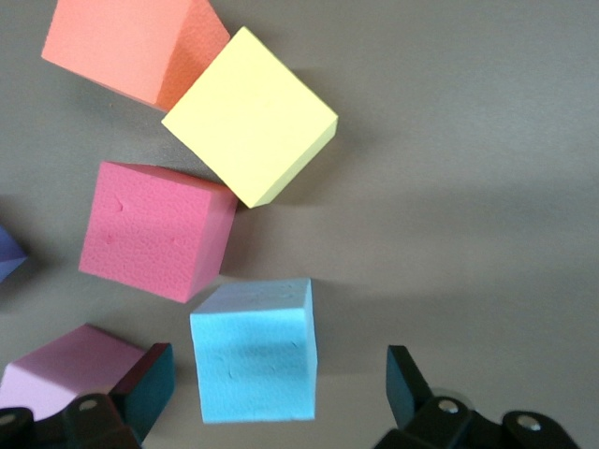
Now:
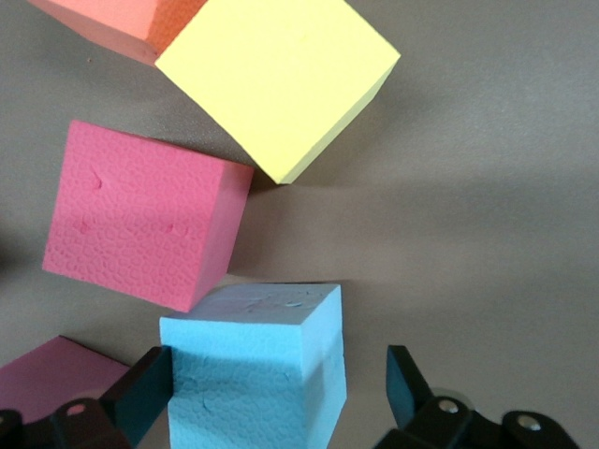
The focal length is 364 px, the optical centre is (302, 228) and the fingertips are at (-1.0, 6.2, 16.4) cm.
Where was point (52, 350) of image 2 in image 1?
[80, 335]
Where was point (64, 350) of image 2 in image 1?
[89, 335]
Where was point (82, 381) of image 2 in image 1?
[104, 361]
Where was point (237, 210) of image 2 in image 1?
[226, 225]
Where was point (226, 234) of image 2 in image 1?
[217, 243]
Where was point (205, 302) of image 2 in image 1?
[212, 299]
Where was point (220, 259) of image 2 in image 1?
[212, 263]
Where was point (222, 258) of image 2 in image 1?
[214, 262]
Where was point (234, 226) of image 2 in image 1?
[224, 237]
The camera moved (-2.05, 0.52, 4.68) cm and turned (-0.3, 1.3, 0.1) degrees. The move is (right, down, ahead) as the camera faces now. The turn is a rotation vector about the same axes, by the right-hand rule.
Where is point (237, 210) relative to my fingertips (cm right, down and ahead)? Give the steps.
Match in image 1: (226, 225)
Lens distortion: small
With the camera's turn undone = (226, 225) rotated by (0.3, -1.3, -0.1) degrees = (217, 223)
Disparity in x = 217 - 237 = -20 px
Pixels from centre = 217 - 302 = -85 px
Depth = (focal length · move right - pixels from centre · move ahead) / disparity = (364 · (-2.05) - (-85) · 4.68) / (-20) = (-746.2 - (-397.8)) / (-20) = -348.4 / (-20) = 17.4 cm
Right of the camera = (x - centre x) · depth / focal length = (237 - 302) · 17.4 / 364 = -3.1 cm
Down from the camera = (y - centre y) · depth / focal length = (210 - 228) · 17.4 / 364 = -0.9 cm
From the fingertips = (right, down, depth) - fingertips = (-3.1, -0.9, 17.4) - (-1.0, 6.2, 16.4) = (-2.1, -7.1, 1.0) cm
Between the fingers? no
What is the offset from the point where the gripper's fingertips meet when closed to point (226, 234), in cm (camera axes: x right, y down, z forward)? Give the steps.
Match in image 1: (217, 243)
Lens distortion: small
With the camera's turn undone = (217, 243) rotated by (0.3, -1.3, -0.1) degrees = (208, 241)
Disparity in x = 208 - 226 = -18 px
Pixels from centre = 208 - 302 = -94 px
Depth = (focal length · move right - pixels from centre · move ahead) / disparity = (364 · (-2.05) - (-94) · 4.68) / (-18) = (-746.2 - (-439.92)) / (-18) = -306.28 / (-18) = 17.0 cm
Right of the camera = (x - centre x) · depth / focal length = (226 - 302) · 17.0 / 364 = -3.5 cm
Down from the camera = (y - centre y) · depth / focal length = (234 - 228) · 17.0 / 364 = 0.3 cm
From the fingertips = (right, down, depth) - fingertips = (-3.5, 0.3, 17.0) - (-1.0, 6.2, 16.4) = (-2.5, -5.9, 0.6) cm
Between the fingers? no
